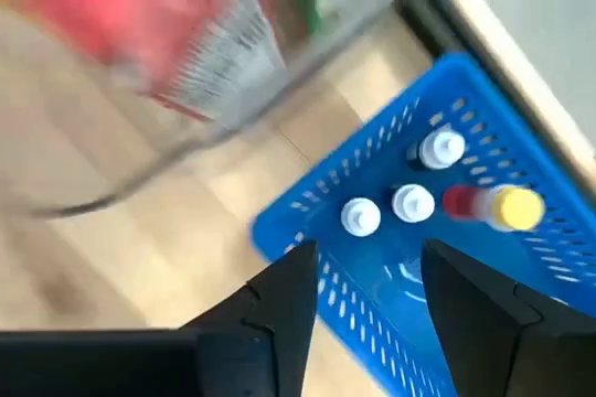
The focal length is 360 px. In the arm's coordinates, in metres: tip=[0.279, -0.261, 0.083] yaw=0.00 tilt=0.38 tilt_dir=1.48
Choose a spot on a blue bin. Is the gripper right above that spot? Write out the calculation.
Blue bin: at (357, 275)
Going straight down, the gripper lands at: (357, 235)
Error right in the image ~ 0.000 m
Error up in the image ~ -0.022 m
Image right, in the arm's axes = (cos(yaw), sin(yaw)) = (cos(0.00), sin(0.00)) = (1.000, 0.000)
Image up, in the arm's axes = (-sin(yaw), cos(yaw)) = (0.000, 1.000)
Move = error right * image right + error up * image up = 0.000 * (1.000, 0.000) + (-0.022) * (0.000, 1.000) = (0.000, -0.022) m
New position = tip + move = (0.279, -0.261) + (0.000, -0.022) = (0.279, -0.283) m
Length of the move = sqrt(0.000**2 + (-0.022)**2) = 0.022 m
Lined up (within 0.02 m)? 0.022 >= 0.02, so no
